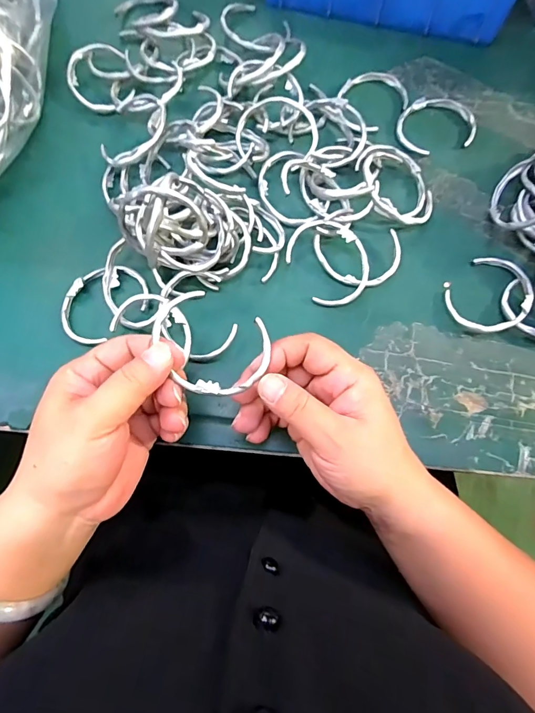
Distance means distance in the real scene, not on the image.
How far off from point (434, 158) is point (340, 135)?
0.271ft

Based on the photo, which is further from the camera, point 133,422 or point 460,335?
point 460,335

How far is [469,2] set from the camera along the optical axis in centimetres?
34.9

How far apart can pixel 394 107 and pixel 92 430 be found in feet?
1.19

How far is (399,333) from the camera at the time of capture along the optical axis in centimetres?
30.6

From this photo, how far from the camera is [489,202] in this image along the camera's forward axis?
333 millimetres

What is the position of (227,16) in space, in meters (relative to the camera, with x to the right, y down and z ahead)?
(-0.038, -0.320, 0.382)

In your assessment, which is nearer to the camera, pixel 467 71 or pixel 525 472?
pixel 525 472

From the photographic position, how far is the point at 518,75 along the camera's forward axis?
1.219 ft

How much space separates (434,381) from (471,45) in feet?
1.07

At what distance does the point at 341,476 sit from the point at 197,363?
0.14 m

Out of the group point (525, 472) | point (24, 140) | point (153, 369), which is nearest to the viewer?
point (153, 369)

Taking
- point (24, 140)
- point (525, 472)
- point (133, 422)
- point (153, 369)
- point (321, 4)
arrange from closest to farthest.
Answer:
1. point (153, 369)
2. point (133, 422)
3. point (525, 472)
4. point (24, 140)
5. point (321, 4)

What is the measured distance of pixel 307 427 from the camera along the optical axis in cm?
22.2

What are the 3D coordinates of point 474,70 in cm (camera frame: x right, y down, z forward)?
(18.9, -26.2, 37.1)

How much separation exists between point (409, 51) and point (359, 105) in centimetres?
7.9

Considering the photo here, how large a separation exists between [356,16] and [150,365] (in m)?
0.39

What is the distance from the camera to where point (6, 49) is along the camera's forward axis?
0.32m

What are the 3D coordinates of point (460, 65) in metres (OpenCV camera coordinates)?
(0.176, -0.267, 0.372)

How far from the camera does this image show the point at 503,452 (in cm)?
28.4

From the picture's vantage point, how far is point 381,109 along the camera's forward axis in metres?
0.36

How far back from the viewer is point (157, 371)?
0.22 meters

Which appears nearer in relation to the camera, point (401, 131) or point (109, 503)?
point (109, 503)
